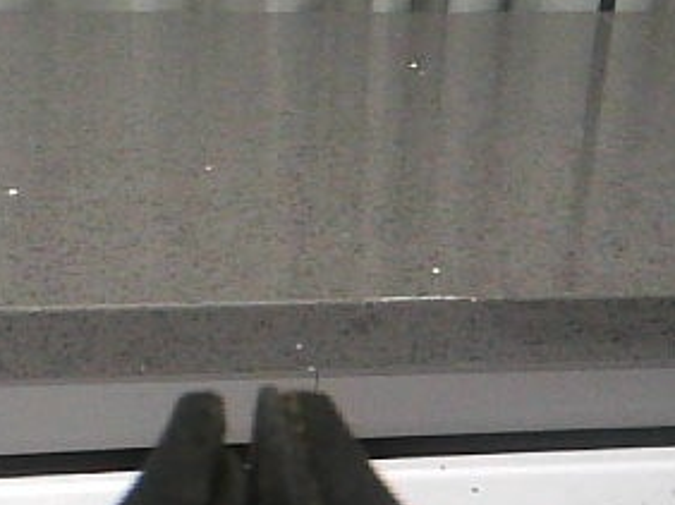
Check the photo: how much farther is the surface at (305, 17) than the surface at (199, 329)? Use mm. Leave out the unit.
568
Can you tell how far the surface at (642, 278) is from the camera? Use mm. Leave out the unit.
629
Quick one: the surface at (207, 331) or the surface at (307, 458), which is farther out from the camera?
surface at (207, 331)
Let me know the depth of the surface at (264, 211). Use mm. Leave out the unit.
692
